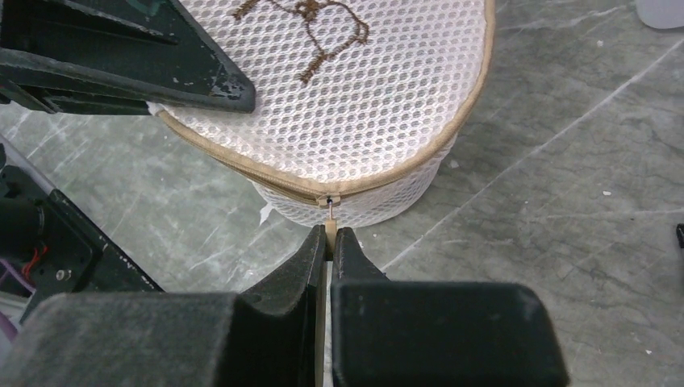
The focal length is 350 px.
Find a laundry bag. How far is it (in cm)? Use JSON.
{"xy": [364, 68], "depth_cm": 15.2}
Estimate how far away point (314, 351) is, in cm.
6.7
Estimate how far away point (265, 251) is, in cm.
29.5
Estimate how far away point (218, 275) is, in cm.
30.5
